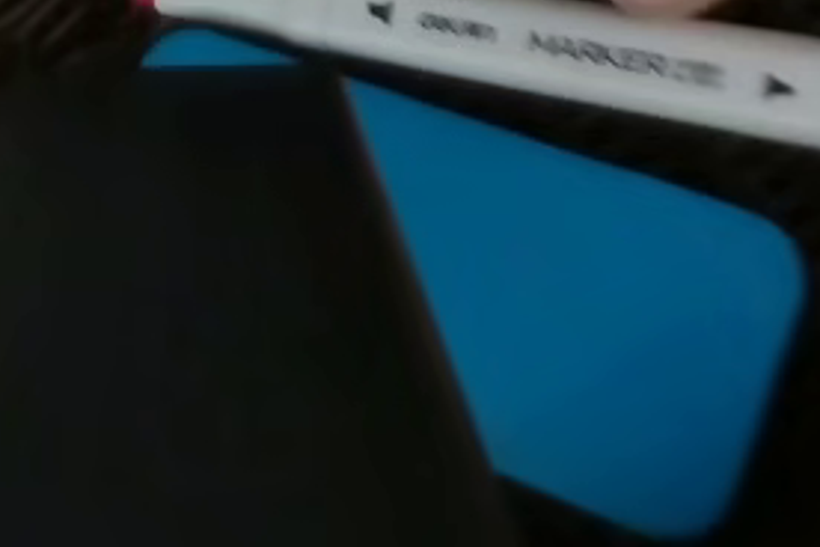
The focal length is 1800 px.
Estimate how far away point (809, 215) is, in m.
0.287
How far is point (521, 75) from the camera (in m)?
0.284
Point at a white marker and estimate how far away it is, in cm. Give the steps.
Position in the image: (583, 43)
Opposite edges: (603, 109), (622, 16)
Size in the image = √((622 - 603)² + (109 - 16)²) = 95 px
Real size ≈ 1.5 cm
Depth = focal length · real size / size in the image = 1800 · 1.5 / 95 = 28.4 cm
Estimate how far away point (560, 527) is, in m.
0.288
